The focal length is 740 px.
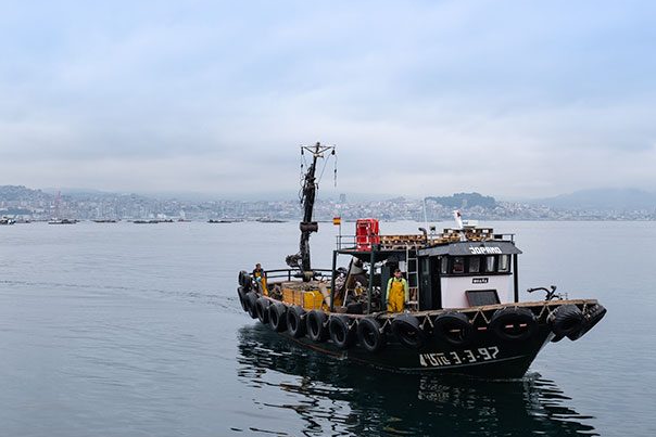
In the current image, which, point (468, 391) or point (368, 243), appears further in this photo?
point (368, 243)

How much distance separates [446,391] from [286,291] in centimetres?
1094

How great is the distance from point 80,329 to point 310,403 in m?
15.7

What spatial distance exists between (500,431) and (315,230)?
18.0m

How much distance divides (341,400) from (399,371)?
3320 millimetres

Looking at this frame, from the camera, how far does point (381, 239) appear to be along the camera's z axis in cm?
2613

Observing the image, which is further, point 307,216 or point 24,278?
point 24,278

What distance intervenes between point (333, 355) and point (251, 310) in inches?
350

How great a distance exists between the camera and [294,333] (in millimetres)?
29178

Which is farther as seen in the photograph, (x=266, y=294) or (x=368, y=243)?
(x=266, y=294)

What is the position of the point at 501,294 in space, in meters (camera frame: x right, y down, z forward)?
(5.46, 2.46, 24.31)

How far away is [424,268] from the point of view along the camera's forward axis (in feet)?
78.3

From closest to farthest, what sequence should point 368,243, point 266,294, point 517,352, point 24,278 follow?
point 517,352 < point 368,243 < point 266,294 < point 24,278

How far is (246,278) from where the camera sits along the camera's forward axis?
37677mm

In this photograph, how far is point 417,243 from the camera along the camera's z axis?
25019 millimetres

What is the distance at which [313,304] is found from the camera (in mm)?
29165

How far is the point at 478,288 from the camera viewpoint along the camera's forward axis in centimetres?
2405

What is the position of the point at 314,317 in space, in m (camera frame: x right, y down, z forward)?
(-0.51, 3.67, 27.40)

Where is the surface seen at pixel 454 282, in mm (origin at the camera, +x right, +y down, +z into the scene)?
(3920, 2044, 23809)

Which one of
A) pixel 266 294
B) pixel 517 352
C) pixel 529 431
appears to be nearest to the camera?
pixel 529 431

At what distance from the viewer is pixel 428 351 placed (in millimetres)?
22802

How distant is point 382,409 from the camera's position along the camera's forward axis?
20559mm

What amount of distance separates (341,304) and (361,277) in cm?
136
